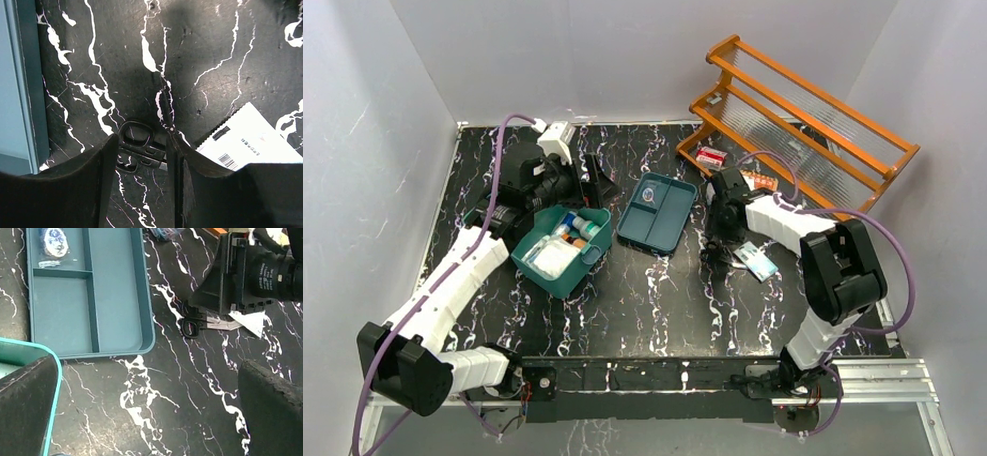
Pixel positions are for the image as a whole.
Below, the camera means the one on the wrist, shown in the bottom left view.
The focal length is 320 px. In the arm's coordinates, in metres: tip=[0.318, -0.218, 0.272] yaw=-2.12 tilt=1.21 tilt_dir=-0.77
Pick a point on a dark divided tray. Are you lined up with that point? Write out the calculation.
Dark divided tray: at (114, 274)
Going straight down, the gripper lands at: (36, 394)
Offset right in the image ~ 0.088 m
Offset up in the image ~ 0.167 m
Image right, in the arm's axes = (cos(yaw), sin(yaw)) = (cos(-2.12), sin(-2.12)) = (-0.522, -0.853)
Image up, in the arm's axes = (-sin(yaw), cos(yaw)) = (0.853, -0.522)
Move = offset right * image right + offset up * image up = 0.088 * (-0.522, -0.853) + 0.167 * (0.853, -0.522) = (0.097, -0.162) m
Goal = tip + move = (0.318, -0.218) + (0.097, -0.162) = (0.415, -0.380) m
Length of the move = sqrt(0.097**2 + (-0.162)**2) = 0.189 m
Lined up (within 0.02 m)? 0.189 >= 0.02, so no
